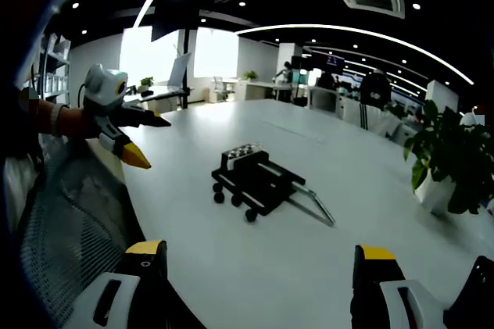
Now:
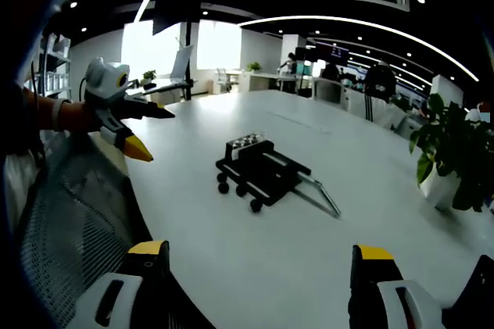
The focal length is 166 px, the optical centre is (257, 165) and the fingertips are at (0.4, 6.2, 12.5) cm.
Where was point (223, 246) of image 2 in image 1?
[219, 254]
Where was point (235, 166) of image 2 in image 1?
[231, 176]
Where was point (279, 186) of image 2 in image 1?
[274, 196]
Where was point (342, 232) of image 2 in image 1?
[338, 239]
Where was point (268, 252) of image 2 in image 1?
[263, 260]
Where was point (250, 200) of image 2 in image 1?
[245, 209]
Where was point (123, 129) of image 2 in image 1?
[121, 136]
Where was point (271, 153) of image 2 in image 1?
[266, 163]
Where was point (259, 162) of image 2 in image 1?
[254, 172]
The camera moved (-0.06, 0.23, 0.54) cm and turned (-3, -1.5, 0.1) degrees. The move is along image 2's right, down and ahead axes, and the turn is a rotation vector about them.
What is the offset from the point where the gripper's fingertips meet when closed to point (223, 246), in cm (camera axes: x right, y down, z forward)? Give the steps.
Same point in image 1: (219, 254)
Lens distortion: too large to triangulate
Depth by eye ≈ 19.4 cm
Right of the camera ≈ -4.3 cm
Down from the camera ≈ 10.6 cm
From the fingertips = (right, down, depth) - fingertips = (-4.3, 10.6, 19.4) - (0.4, 6.2, 12.5) = (-4.7, 4.4, 6.9) cm
Between the fingers? no
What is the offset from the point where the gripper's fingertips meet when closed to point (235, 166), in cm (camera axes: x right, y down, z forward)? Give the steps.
Same point in image 1: (231, 176)
Lens distortion: small
With the camera's turn undone = (231, 176) rotated by (3, 1.5, -0.1) degrees = (235, 167)
Shift in y = 167 - 166 = 1 px, too small to triangulate
Depth by eye ≈ 32.3 cm
Right of the camera = (x - centre x) × depth / focal length = (235 - 257) × 32.3 / 166 = -4.3 cm
Down from the camera = (y - centre y) × depth / focal length = (166 - 165) × 32.3 / 166 = 0.2 cm
From the fingertips = (right, down, depth) - fingertips = (-4.3, 0.2, 32.3) - (0.4, 6.2, 12.5) = (-4.7, -6.0, 19.8) cm
Between the fingers? no
